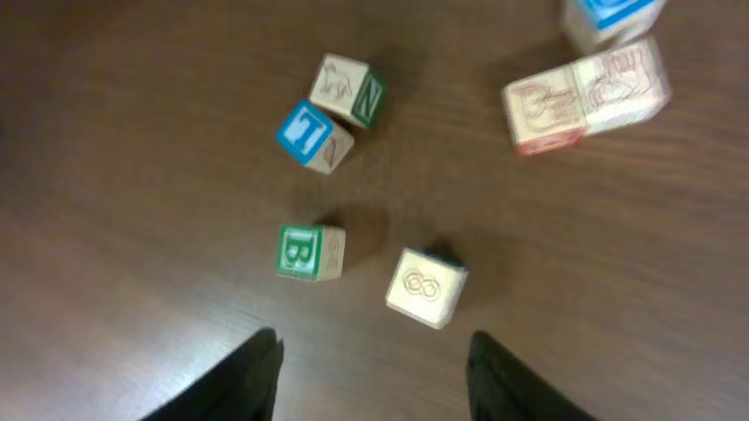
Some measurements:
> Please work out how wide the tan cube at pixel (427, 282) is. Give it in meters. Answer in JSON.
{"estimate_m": 0.034}
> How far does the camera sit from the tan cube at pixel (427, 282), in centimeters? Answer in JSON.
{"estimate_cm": 19.1}
